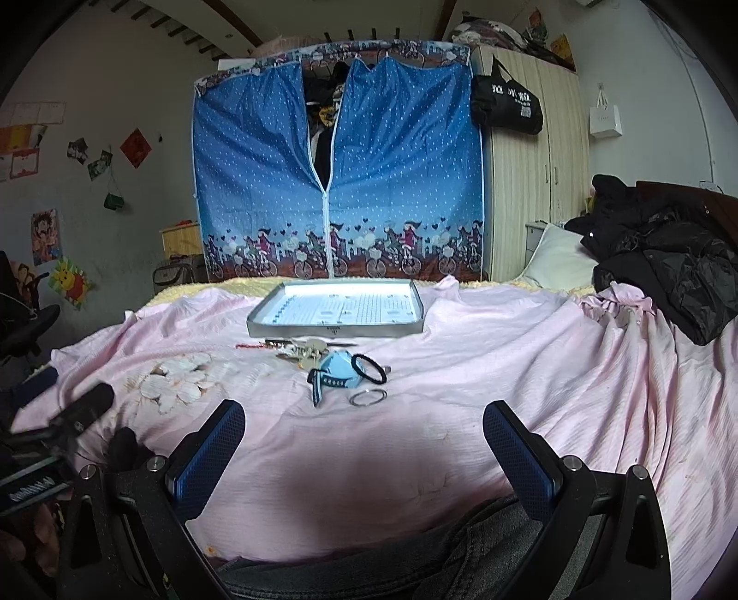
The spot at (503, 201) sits 124 centimeters from the camera.
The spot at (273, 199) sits 126 centimeters from the camera.
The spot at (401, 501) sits 21 centimeters from the camera.
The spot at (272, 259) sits 138 centimeters from the camera.
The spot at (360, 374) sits 37 centimeters from the camera.
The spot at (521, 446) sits 7 centimeters from the camera.
